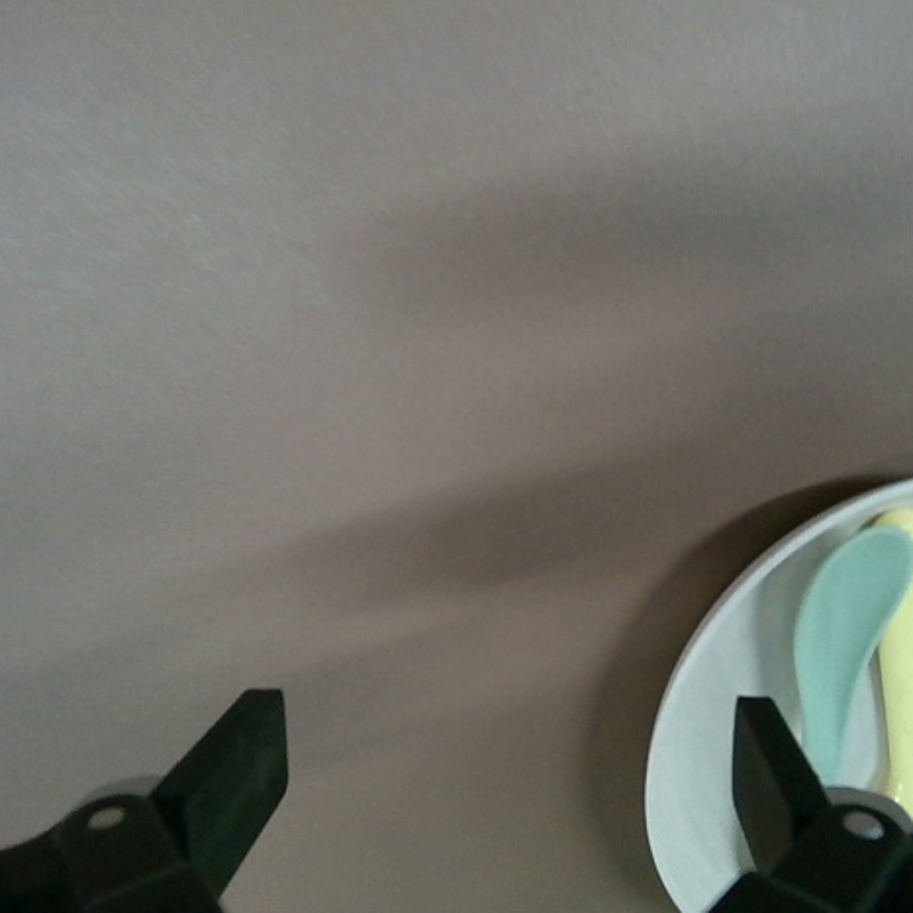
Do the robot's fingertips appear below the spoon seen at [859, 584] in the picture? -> Yes.
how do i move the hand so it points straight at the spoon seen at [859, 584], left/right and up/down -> I'd say 10.6 cm to the right and 1.3 cm up.
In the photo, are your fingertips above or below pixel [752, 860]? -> The fingertips appear above pixel [752, 860] in the photo.
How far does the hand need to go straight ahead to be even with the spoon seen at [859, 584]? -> That'd be 7.9 cm.
